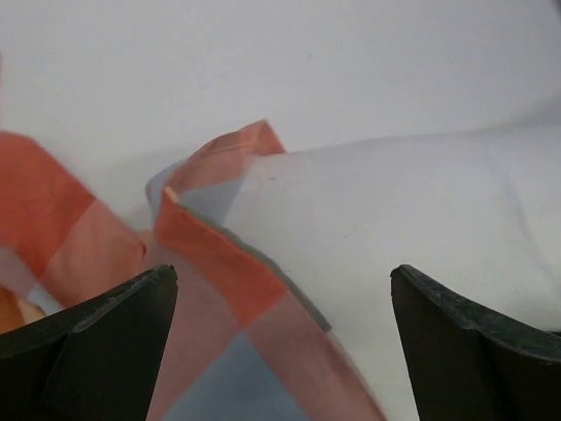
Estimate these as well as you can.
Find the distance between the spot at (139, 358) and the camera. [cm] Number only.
11.8
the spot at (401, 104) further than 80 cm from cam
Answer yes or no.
no
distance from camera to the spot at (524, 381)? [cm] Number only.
6.1
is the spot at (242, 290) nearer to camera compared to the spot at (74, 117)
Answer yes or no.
yes
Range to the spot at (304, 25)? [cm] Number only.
48.9
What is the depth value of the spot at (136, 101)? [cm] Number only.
40.6
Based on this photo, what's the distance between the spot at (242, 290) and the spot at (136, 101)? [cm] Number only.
27.5
